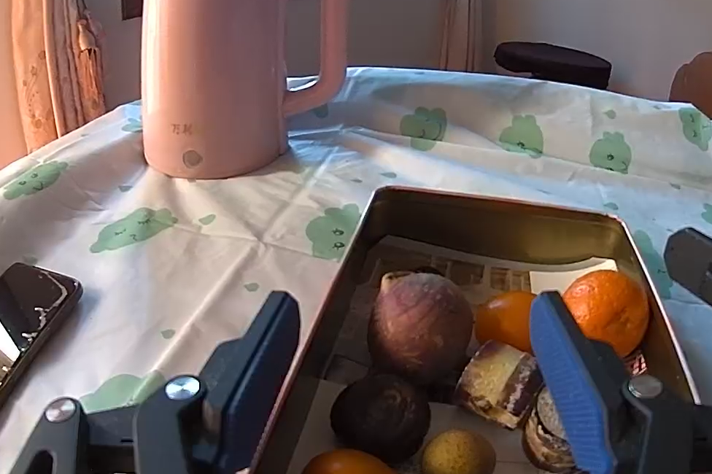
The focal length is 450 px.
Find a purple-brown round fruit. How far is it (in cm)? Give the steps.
Location: (419, 329)
Edge pixels: (372, 316), (470, 339)
Size in the image = sqrt((470 - 372)**2 + (339 - 316)**2) = 101 px
Actual size ~ 4.1 cm
Distance = focal length * actual size / size in the image = 450 * 4.1 / 101 = 18.3 cm
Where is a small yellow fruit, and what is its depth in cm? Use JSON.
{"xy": [457, 458], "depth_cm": 13.4}
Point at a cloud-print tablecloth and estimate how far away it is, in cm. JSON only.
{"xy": [500, 139], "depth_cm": 42.8}
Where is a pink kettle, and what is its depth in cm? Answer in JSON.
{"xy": [230, 44], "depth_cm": 32.0}
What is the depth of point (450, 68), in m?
2.403
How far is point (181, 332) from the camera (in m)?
0.196
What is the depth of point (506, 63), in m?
2.068
